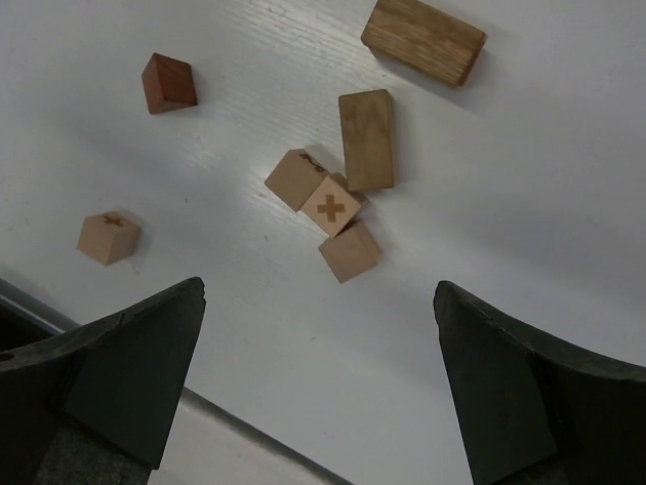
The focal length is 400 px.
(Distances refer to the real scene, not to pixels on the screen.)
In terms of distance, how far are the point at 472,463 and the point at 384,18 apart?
8.24 inches

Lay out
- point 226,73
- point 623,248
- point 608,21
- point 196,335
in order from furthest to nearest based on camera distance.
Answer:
point 226,73 > point 623,248 > point 608,21 > point 196,335

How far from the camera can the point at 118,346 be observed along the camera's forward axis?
9.3 cm

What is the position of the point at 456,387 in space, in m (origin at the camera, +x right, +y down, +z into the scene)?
(0.041, 0.044, 0.122)

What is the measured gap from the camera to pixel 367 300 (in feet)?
1.000

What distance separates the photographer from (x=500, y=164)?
0.846 feet

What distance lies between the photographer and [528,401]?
77 millimetres

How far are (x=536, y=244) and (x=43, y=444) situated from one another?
0.898 feet

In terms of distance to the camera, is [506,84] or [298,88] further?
[298,88]

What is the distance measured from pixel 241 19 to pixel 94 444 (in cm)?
27.3

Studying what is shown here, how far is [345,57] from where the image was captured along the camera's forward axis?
0.265 meters

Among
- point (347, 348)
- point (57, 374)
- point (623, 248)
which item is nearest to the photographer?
point (57, 374)

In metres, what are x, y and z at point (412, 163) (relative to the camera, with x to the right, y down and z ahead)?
(0.061, -0.053, 0.272)

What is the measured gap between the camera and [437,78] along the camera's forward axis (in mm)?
219

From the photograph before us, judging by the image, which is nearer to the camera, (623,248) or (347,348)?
(623,248)

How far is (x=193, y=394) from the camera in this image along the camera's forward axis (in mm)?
371

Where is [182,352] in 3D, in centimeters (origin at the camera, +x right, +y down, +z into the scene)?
(-4.5, 3.5, 13.1)

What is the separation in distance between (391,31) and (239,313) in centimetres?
23.6

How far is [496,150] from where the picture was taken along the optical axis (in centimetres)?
25.6

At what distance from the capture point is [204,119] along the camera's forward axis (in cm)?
30.1

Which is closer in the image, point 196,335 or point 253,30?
point 196,335

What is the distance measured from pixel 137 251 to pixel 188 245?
0.050 metres

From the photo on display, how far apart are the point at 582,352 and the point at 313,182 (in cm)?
19.9
